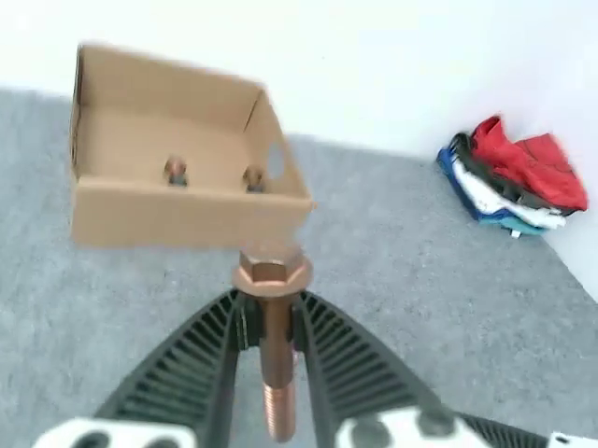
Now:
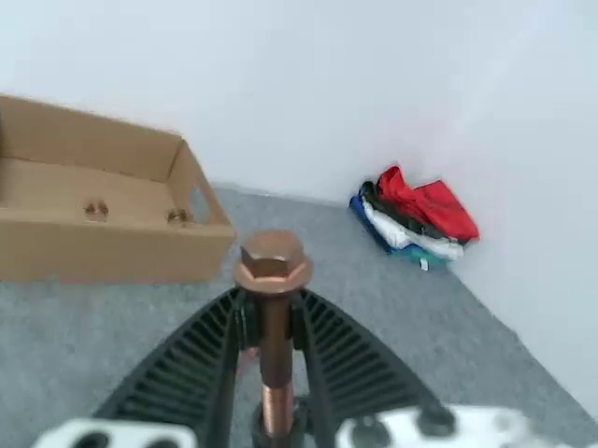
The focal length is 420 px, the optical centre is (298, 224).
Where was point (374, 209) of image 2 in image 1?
[465, 168]
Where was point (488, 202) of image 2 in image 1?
out of view
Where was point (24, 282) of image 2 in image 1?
[106, 246]
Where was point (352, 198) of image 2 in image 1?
[441, 150]
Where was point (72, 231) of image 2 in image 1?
[149, 203]
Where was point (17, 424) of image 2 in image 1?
[97, 393]
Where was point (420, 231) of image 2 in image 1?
[516, 200]
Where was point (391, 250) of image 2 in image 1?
[479, 215]
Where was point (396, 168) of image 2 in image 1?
[497, 118]
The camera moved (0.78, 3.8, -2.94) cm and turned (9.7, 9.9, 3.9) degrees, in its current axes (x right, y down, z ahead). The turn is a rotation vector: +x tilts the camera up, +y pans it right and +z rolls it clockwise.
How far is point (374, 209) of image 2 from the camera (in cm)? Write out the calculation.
Same point in image 1: (465, 168)
Lens distortion: small
Without the rotation = (465, 168) rotated by (-9.7, -9.9, -3.9) degrees = (383, 232)
Disparity in y = 232 - 209 = 23 px
Pixels from centre = 232 - 224 = 8 px
Depth = (focal length * move down - pixels from centre * move ahead) / disparity = (420 * 3.8 - 8 * (-2.94)) / 23 = (1596 - (-23.52)) / 23 = 1619.52 / 23 = 70.4 cm
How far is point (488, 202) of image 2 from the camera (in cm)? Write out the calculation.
Same point in image 1: out of view, so can't triangulate
Depth by eye ≈ 72.5 cm
